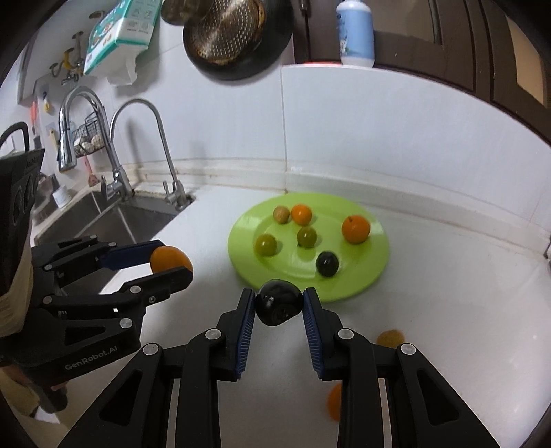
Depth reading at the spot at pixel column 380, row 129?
It's 28.5 cm away.
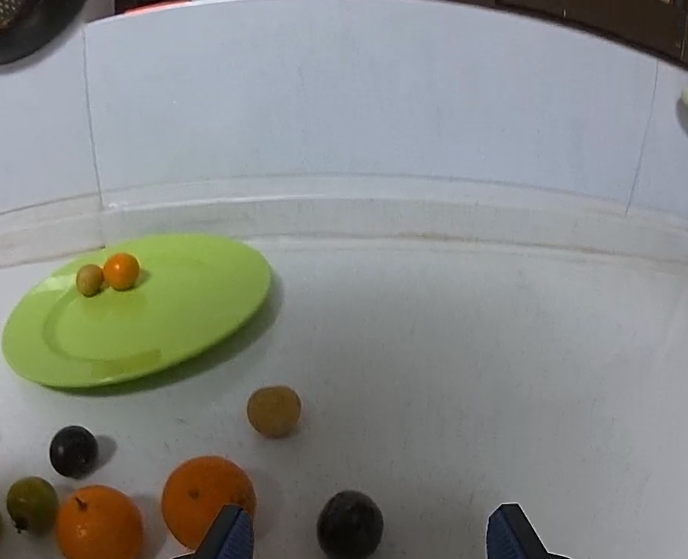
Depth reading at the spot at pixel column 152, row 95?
It's 40.8 cm away.
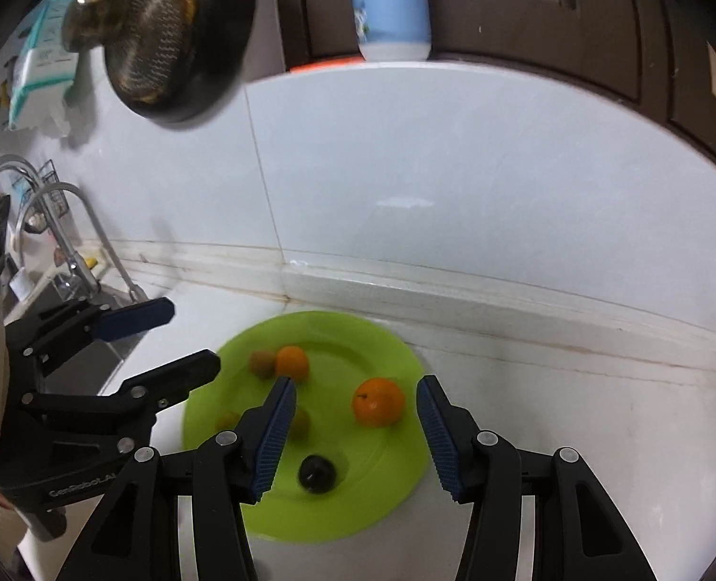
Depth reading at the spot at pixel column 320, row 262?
It's 31.4 cm away.
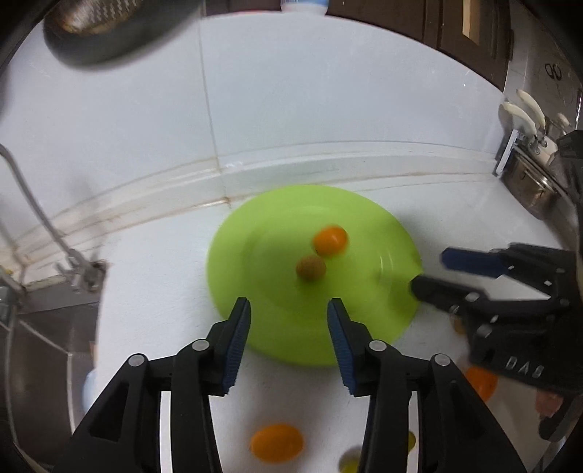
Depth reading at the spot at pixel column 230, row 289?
It's 19.4 cm away.
